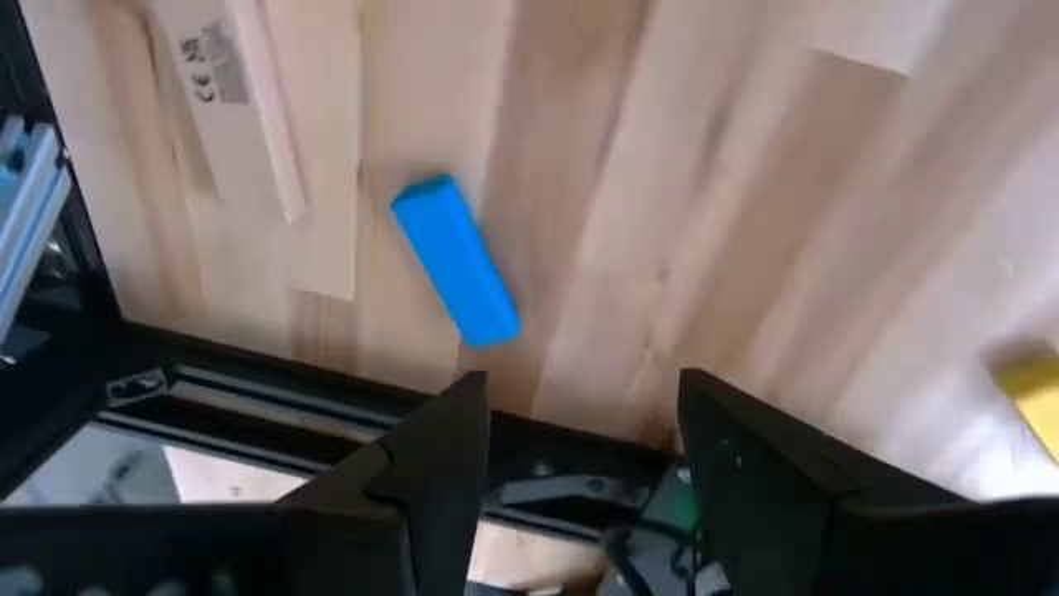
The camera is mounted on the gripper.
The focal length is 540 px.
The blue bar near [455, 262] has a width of 28 mm.
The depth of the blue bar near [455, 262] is 225 mm.
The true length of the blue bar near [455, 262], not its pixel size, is 80 mm.
